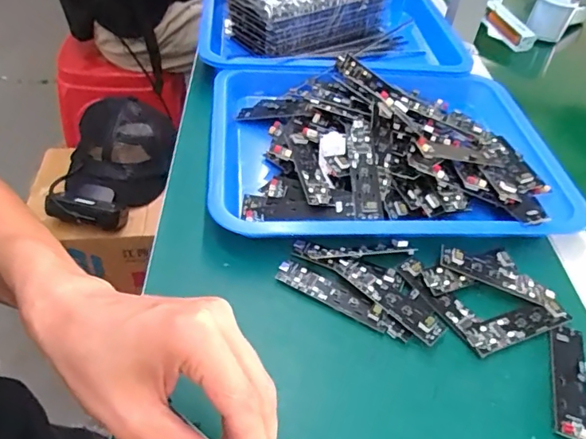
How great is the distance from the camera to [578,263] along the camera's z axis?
0.44 m

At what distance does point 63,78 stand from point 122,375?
1.13 metres

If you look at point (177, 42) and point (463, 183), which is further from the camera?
point (177, 42)

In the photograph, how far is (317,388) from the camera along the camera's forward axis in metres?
0.32

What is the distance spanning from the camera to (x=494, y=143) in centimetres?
49.7

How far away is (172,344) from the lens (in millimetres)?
220

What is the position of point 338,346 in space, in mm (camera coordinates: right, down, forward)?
(32, 90, 347)

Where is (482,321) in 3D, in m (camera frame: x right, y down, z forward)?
(0.142, 0.077, 0.368)

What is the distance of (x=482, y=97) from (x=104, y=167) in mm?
525

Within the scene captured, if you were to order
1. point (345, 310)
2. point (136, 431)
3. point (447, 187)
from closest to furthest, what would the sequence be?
point (136, 431)
point (345, 310)
point (447, 187)

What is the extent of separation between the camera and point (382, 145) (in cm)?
43.7

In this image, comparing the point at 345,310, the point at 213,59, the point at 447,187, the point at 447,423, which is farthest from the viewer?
the point at 213,59

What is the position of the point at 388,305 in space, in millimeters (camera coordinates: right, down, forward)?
(71, 64, 365)

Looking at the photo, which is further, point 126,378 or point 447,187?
point 447,187

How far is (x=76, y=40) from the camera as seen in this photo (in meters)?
1.17

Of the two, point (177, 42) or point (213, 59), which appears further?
point (177, 42)

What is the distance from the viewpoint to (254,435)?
0.735 feet

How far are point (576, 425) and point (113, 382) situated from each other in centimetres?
28.5

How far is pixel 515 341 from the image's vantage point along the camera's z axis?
14.17 inches

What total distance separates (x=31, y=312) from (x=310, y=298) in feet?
0.63

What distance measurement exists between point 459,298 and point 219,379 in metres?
0.23

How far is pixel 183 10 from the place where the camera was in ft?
3.74

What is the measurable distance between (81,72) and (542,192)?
1.08 meters
